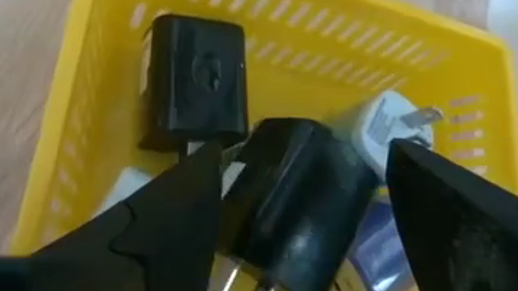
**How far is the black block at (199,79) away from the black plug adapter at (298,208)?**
51 millimetres.

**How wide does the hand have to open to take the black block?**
32 millimetres.

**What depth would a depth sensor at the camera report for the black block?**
149 millimetres.

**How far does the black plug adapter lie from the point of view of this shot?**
129 millimetres.

